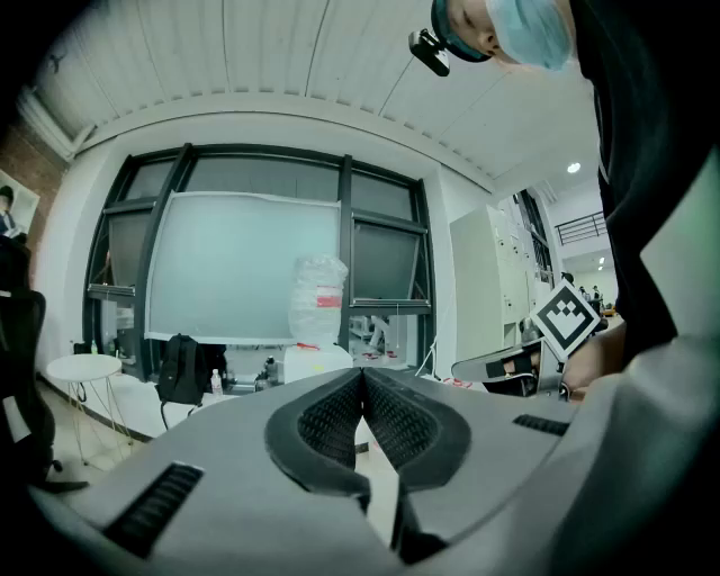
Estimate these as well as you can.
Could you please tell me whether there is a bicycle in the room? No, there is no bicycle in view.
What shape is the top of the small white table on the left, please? Round.
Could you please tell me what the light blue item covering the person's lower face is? A face mask.
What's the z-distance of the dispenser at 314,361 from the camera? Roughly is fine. 0.7 metres, roughly.
